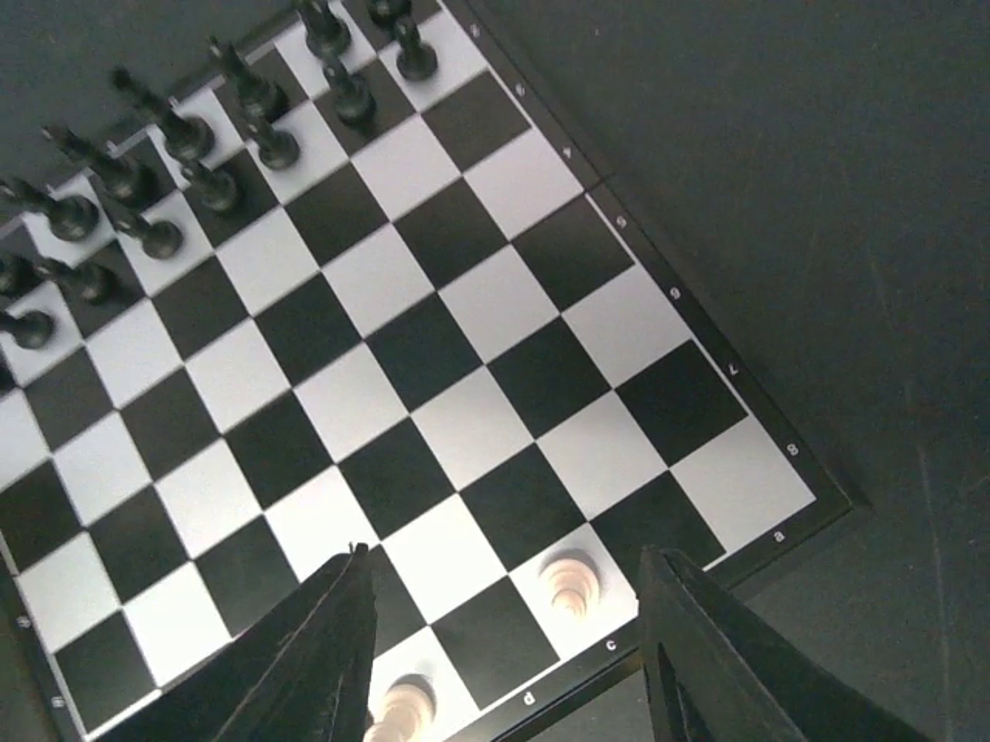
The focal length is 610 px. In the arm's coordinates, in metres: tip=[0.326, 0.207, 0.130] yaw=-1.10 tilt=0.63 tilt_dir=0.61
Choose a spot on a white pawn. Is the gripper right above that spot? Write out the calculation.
White pawn: at (568, 578)
Where the gripper would land: (537, 528)
Error right in the picture ≈ 0.010 m
Error up in the picture ≈ -0.015 m
Picture right, in the arm's axes = (cos(yaw), sin(yaw)) = (cos(-1.10), sin(-1.10)) = (0.454, -0.891)
Picture up, in the arm's axes = (-sin(yaw), cos(yaw)) = (0.891, 0.454)
Move = error right × picture right + error up × picture up = 0.010 × (0.454, -0.891) + (-0.015) × (0.891, 0.454) = (-0.009, -0.016) m
New position = tip + move = (0.326, 0.207) + (-0.009, -0.016) = (0.317, 0.191) m
Distance to move = √((-0.009)² + (-0.016)²) = 0.018 m
Lined up (within 0.02 m)? 0.018 < 0.02, so yes
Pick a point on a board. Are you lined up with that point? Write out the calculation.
Board: at (430, 354)
Where the gripper would land: (537, 528)
Error right in the picture ≈ -0.037 m
Error up in the picture ≈ 0.060 m
Picture right, in the arm's axes = (cos(yaw), sin(yaw)) = (cos(-1.10), sin(-1.10)) = (0.454, -0.891)
Picture up, in the arm's axes = (-sin(yaw), cos(yaw)) = (0.891, 0.454)
Move = error right × picture right + error up × picture up = -0.037 × (0.454, -0.891) + 0.060 × (0.891, 0.454) = (0.037, 0.060) m
New position = tip + move = (0.326, 0.207) + (0.037, 0.060) = (0.363, 0.267) m
Distance to move = √(0.037² + 0.060²) = 0.070 m
Lined up (within 0.02 m)? 0.070 ≥ 0.02, so no
